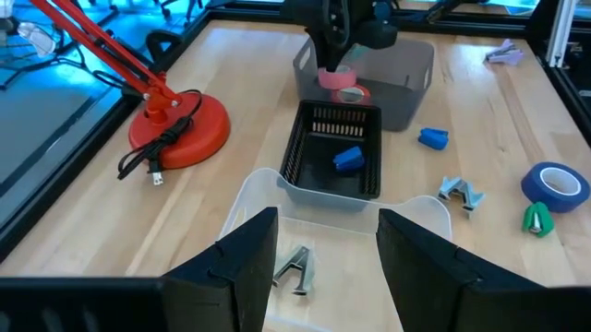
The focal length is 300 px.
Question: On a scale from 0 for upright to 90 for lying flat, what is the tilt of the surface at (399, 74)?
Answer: Approximately 16°.

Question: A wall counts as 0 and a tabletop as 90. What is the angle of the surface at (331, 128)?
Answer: Approximately 14°.

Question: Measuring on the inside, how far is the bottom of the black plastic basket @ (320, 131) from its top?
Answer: Approximately 54 mm.

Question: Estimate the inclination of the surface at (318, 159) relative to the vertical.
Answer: Approximately 89°.

